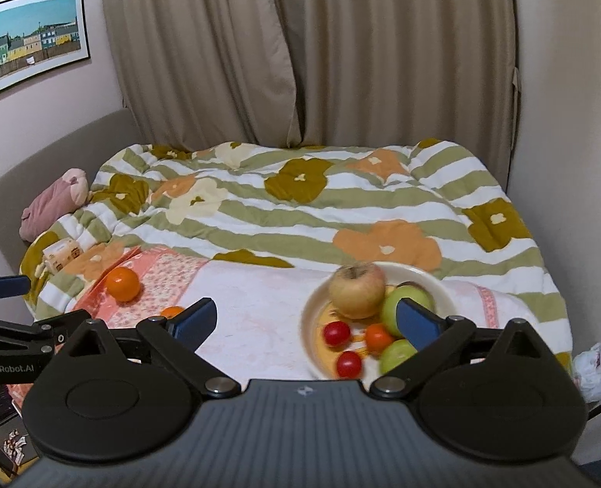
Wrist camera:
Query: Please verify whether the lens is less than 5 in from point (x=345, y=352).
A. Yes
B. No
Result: B
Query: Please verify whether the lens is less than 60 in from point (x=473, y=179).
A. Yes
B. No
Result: A
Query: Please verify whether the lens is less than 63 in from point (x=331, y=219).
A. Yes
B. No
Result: A
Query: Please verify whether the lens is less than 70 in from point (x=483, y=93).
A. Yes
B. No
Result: A
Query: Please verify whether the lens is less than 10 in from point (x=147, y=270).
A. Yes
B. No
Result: B
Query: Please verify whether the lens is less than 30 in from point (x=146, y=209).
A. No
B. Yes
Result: A
